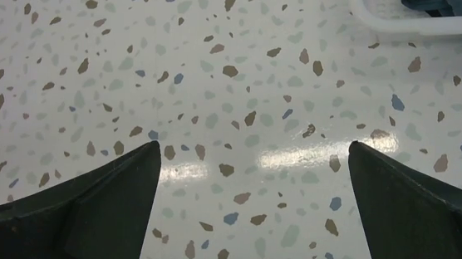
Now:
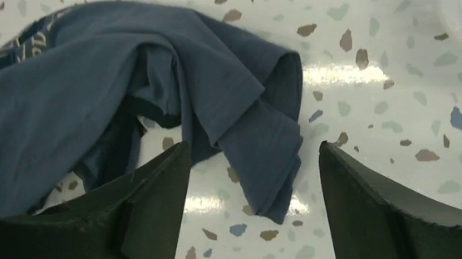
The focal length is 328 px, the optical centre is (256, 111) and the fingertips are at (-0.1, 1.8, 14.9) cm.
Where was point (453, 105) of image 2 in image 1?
[391, 93]
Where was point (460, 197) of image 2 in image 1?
[413, 165]
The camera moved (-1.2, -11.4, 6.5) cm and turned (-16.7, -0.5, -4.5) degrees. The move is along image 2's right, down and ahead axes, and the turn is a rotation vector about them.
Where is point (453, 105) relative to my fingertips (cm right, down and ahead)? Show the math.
Match in image 1: (391, 93)
Lens distortion: small
Corrected for the turn = (391, 93) rotated by (16.7, 0.5, 4.5) degrees = (407, 4)
Parallax in y = 4 - 105 = -101 px
Pixels from centre = 4 - 111 = -107 px
Depth = (focal length * move down - pixels from centre * move ahead) / parallax = (328 * (-11.4) - (-107) * 6.5) / (-101) = (-3739.2 - (-695.5)) / (-101) = -3043.7 / (-101) = 30.1 cm
Right of the camera ≈ 18.3 cm
Down from the camera ≈ -0.6 cm
Offset = (right, down, depth) - fingertips = (18.3, -0.6, 30.1) - (-0.1, 1.8, 14.9) = (18.4, -2.4, 15.2) cm
Between the fingers? no
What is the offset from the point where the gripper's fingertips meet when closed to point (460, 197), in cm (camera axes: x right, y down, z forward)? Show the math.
Match in image 1: (413, 165)
Lens distortion: small
Corrected for the turn = (413, 165) rotated by (16.7, 0.5, 4.5) degrees = (414, 81)
Parallax in y = 81 - 197 = -116 px
Pixels from centre = 81 - 111 = -30 px
Depth = (focal length * move down - pixels from centre * move ahead) / parallax = (328 * (-11.4) - (-30) * 6.5) / (-116) = (-3739.2 - (-195)) / (-116) = -3544.2 / (-116) = 30.6 cm
Right of the camera ≈ 19.3 cm
Down from the camera ≈ 8.2 cm
Offset = (right, down, depth) - fingertips = (19.3, 8.2, 30.6) - (-0.1, 1.8, 14.9) = (19.4, 6.4, 15.7) cm
Between the fingers? no
